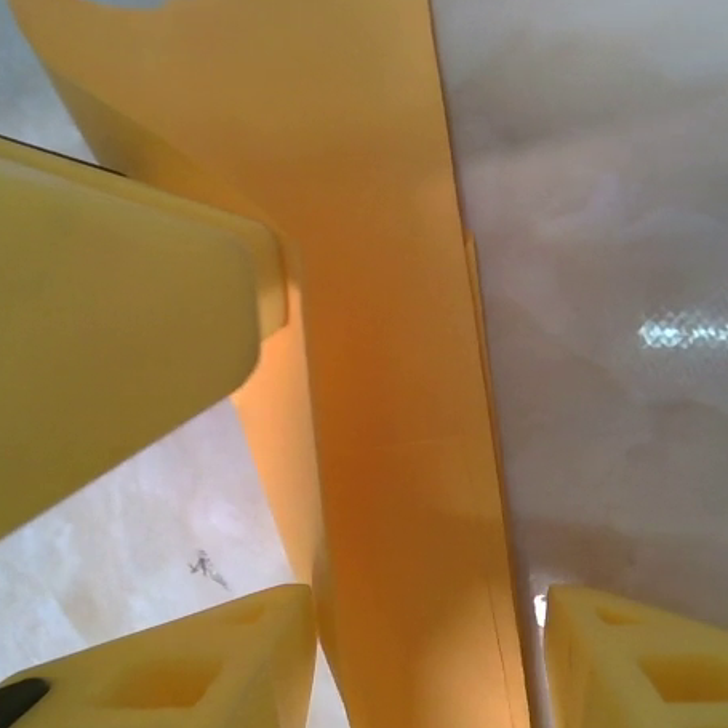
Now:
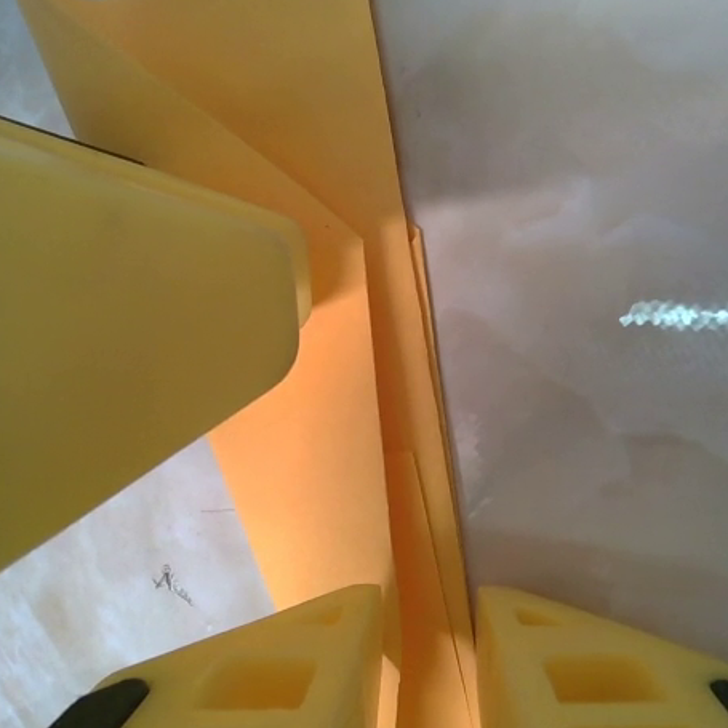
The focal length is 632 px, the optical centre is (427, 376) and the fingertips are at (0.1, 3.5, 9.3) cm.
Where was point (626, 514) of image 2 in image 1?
[651, 476]
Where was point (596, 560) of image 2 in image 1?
[625, 523]
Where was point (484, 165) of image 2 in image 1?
[520, 166]
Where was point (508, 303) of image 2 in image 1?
[542, 289]
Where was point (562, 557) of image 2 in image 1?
[595, 522]
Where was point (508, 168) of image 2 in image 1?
[541, 168]
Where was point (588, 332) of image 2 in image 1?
[614, 312]
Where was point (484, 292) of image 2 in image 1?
[520, 279]
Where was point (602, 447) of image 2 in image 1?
[628, 416]
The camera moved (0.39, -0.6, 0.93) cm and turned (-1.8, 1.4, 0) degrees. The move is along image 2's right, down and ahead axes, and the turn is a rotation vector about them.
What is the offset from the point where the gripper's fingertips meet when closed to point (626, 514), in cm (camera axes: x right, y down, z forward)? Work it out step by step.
Match in image 1: (651, 476)
Lens distortion: small
With the camera's turn undone = (651, 476) rotated by (1.8, -1.4, 0) degrees = (633, 455)
Disparity in y = 455 - 514 = -59 px
Pixels from centre = 455 - 376 = 79 px
Depth = (focal length * move down - pixels from centre * move ahead) / disparity = (632 * (-0.6) - 79 * 0.93) / (-59) = (-379.2 - 73.47) / (-59) = -452.67 / (-59) = 7.7 cm
Right of the camera = (x - centre x) * depth / focal length = (626 - 427) * 7.7 / 632 = 2.4 cm
Down from the camera = (y - centre y) * depth / focal length = (514 - 376) * 7.7 / 632 = 1.7 cm
Offset = (right, down, depth) - fingertips = (2.4, 1.7, 7.7) - (0.1, 3.5, 9.3) = (2.3, -1.8, -1.6) cm
If I closed now, would that point be between the fingertips? no
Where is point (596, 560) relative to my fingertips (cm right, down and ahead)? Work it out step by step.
Match in image 1: (625, 523)
Lens distortion: small
With the camera's turn undone = (625, 523) rotated by (1.8, -1.4, 0) degrees = (607, 501)
Disparity in y = 501 - 560 = -59 px
Pixels from centre = 501 - 376 = 125 px
Depth = (focal length * move down - pixels from centre * move ahead) / disparity = (632 * (-0.6) - 125 * 0.93) / (-59) = (-379.2 - 116.25) / (-59) = -495.45 / (-59) = 8.4 cm
Right of the camera = (x - centre x) * depth / focal length = (596 - 427) * 8.4 / 632 = 2.2 cm
Down from the camera = (y - centre y) * depth / focal length = (560 - 376) * 8.4 / 632 = 2.4 cm
Offset = (right, down, depth) - fingertips = (2.2, 2.4, 8.4) - (0.1, 3.5, 9.3) = (2.1, -1.1, -0.9) cm
If I closed now, would that point be between the fingertips? maybe
